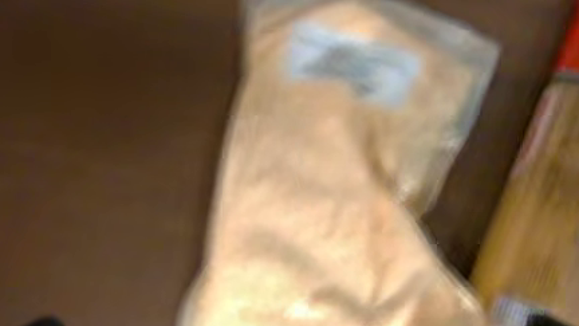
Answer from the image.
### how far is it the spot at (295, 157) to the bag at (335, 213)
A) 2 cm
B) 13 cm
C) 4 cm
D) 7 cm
C) 4 cm

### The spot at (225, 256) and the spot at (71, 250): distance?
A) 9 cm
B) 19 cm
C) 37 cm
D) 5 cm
A) 9 cm

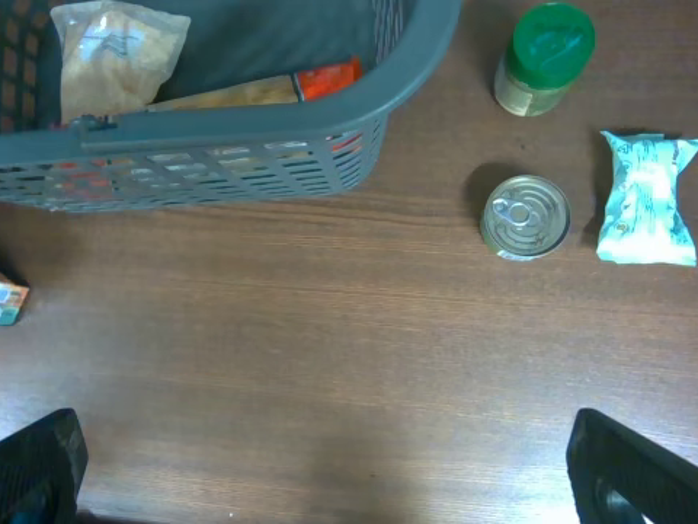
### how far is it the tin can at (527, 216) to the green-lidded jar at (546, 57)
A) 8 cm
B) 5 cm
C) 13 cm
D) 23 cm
C) 13 cm

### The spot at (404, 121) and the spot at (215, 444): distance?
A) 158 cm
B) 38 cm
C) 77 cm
B) 38 cm

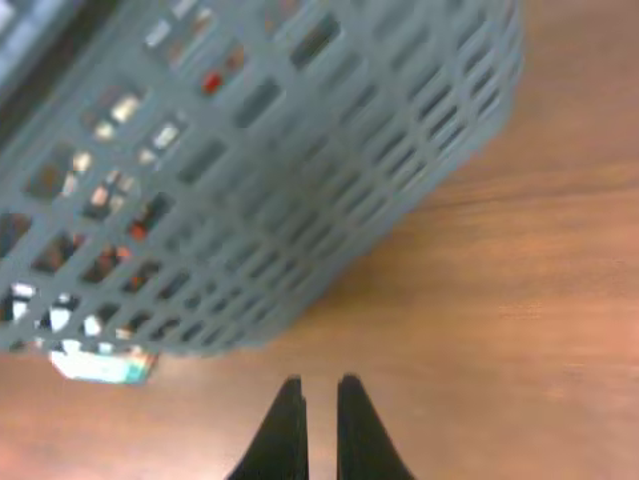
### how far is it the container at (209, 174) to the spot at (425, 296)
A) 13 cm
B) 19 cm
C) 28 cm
B) 19 cm

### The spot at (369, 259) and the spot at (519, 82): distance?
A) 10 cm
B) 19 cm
B) 19 cm

